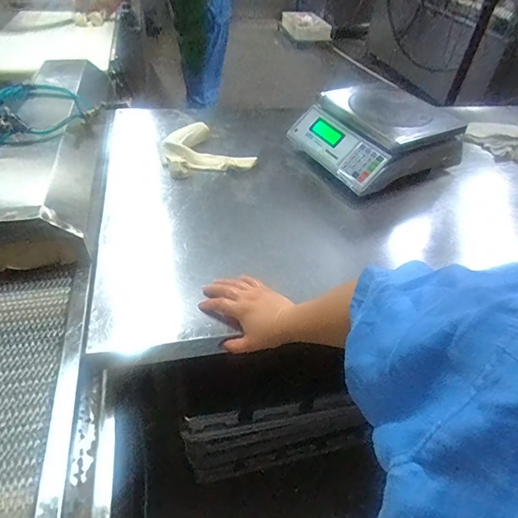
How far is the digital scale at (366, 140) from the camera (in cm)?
93.9
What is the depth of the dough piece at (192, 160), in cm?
91.2
